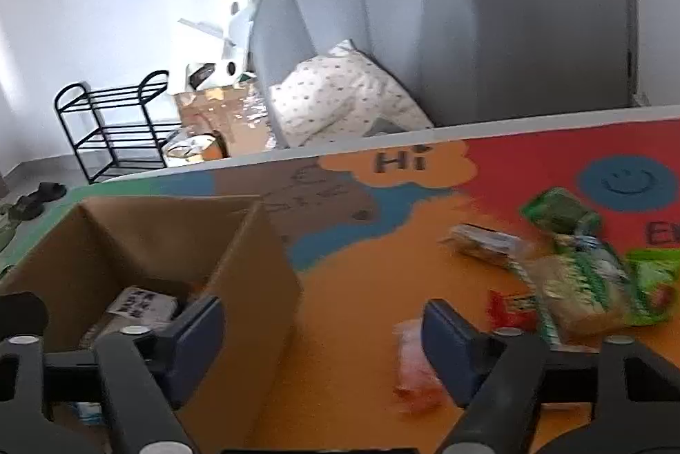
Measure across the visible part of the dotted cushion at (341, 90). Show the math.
True span ~ 26.6 cm
Edges: (268, 101), (399, 82)
Span in pixels = sqrt((399 - 268)**2 + (101 - 82)**2) = 132 px
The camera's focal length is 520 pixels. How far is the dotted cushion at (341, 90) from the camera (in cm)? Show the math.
Distance = focal length * true span / span in pixels = 520 * 26.6 / 132 = 104.8 cm
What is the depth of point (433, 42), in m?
0.989
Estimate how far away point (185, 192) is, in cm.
56.0
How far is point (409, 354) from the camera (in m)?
0.280
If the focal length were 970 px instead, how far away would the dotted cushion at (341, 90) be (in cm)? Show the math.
Distance = focal length * true span / span in pixels = 970 * 26.6 / 132 = 195.5 cm
